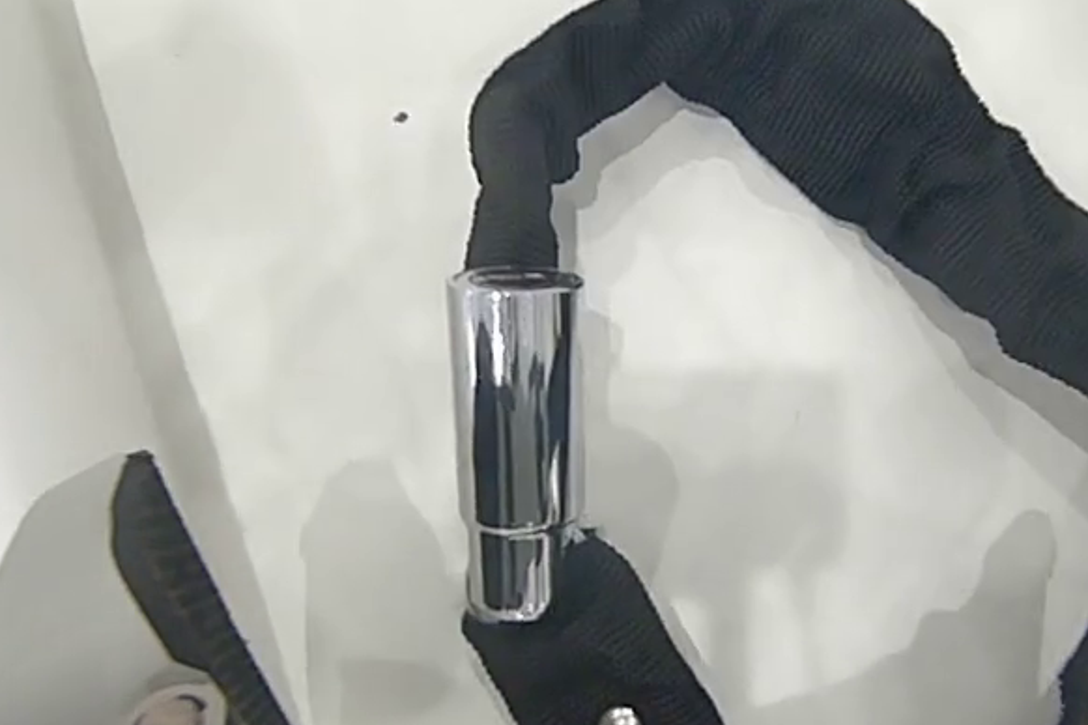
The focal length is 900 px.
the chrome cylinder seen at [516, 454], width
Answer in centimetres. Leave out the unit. 1.7
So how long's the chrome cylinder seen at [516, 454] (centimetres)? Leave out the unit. 5.0
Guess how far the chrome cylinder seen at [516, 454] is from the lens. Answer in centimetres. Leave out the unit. 12.3
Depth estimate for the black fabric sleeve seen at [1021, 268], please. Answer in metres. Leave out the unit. 0.140
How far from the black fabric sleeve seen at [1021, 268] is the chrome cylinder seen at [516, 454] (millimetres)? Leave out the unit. 84
